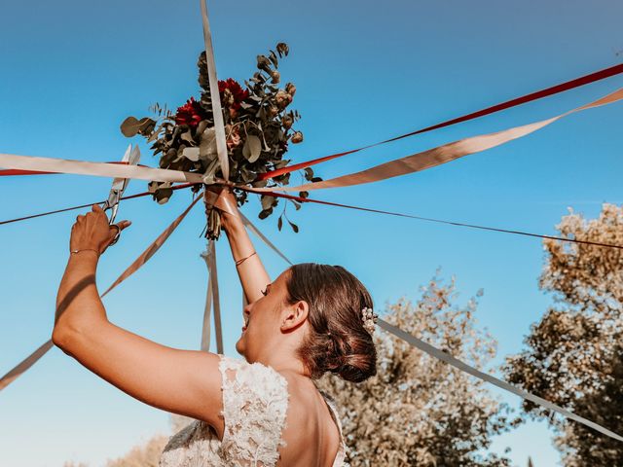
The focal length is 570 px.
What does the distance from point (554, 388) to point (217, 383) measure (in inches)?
643

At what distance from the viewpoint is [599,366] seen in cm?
1554

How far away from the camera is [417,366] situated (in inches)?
632

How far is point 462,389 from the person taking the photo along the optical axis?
648 inches

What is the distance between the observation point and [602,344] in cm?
1548

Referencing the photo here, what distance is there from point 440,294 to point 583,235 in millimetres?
4396

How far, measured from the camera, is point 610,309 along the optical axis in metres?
15.9

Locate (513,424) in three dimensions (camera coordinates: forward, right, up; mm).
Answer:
(16703, 5877, -5566)

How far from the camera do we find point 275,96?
9.33ft

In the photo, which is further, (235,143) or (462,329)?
(462,329)

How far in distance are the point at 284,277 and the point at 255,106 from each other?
958 millimetres

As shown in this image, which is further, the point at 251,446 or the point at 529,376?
the point at 529,376

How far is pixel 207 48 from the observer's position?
2.40m

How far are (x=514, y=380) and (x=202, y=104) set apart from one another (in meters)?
16.2

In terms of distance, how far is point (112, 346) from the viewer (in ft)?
5.56

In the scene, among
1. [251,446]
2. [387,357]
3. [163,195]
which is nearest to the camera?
[251,446]

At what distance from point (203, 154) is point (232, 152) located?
177 millimetres

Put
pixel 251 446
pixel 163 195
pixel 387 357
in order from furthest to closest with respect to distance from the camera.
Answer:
pixel 387 357, pixel 163 195, pixel 251 446

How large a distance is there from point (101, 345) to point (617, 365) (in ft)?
50.1

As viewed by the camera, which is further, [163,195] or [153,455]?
[153,455]

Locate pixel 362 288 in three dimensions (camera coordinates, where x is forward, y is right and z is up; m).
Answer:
(2.35, 0.21, -0.22)

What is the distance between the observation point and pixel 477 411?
54.0 ft

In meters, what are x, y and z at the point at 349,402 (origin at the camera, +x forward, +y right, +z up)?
(15.39, 1.03, -4.53)
